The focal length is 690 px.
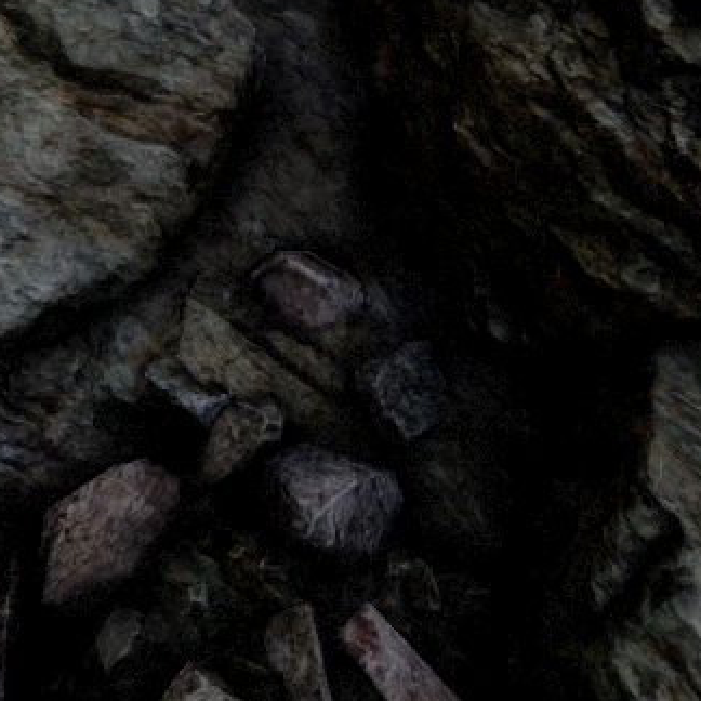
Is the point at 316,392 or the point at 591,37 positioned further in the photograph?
the point at 316,392

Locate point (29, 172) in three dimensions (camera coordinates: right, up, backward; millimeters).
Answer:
(-1689, 944, -3562)

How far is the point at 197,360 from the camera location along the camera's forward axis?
12.7 feet

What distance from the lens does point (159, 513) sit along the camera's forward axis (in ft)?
11.6

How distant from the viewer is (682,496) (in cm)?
289

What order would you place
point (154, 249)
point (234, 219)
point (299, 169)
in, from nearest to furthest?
point (154, 249)
point (234, 219)
point (299, 169)

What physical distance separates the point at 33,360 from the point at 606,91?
3210 millimetres

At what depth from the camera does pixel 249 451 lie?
369 centimetres

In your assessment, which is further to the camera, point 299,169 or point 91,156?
point 299,169

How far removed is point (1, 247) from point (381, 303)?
2.15 meters

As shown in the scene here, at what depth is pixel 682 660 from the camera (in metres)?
2.50

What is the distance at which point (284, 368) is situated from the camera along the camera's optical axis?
397 cm

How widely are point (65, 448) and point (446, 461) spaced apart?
81.5 inches

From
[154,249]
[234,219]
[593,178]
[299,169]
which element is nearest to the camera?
[593,178]

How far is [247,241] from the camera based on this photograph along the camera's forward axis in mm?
4320

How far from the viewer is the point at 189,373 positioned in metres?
3.83

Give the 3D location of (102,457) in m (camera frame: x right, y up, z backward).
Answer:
(-1.32, -0.56, -3.67)

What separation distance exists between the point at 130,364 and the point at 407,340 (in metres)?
1.60

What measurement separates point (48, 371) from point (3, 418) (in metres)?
0.33

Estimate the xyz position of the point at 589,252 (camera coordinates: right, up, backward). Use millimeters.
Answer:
(1161, 487, -3378)

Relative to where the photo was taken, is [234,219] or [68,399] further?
[234,219]

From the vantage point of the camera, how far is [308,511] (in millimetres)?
3423

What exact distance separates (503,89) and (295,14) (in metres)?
2.55
